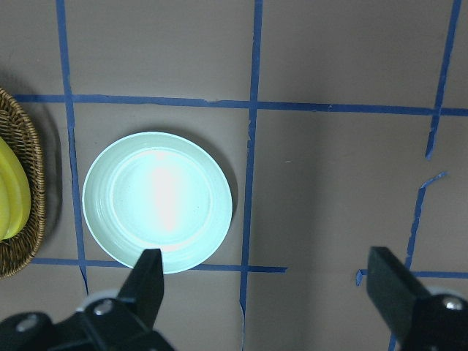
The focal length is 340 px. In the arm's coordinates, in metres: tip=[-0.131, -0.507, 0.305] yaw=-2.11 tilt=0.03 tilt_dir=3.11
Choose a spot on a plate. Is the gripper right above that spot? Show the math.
Plate: pixel (156, 191)
Going straight down, the gripper lands at: (249, 149)
Offset right in the picture: about -0.127 m
Offset up in the picture: about -0.055 m
Picture right, in the arm's axes = (cos(yaw), sin(yaw)) = (cos(-2.11), sin(-2.11)) = (-0.513, -0.858)
Picture up, in the arm's axes = (-sin(yaw), cos(yaw)) = (0.858, -0.513)
Move = offset right * picture right + offset up * picture up = -0.127 * (-0.513, -0.858) + (-0.055) * (0.858, -0.513) = (0.018, 0.137) m
New position = tip + move = (-0.131, -0.507) + (0.018, 0.137) = (-0.113, -0.370) m
Length of the move = sqrt(0.018^2 + 0.137^2) = 0.138 m
Lined up (within 0.02 m)? 0.138 >= 0.02, so no
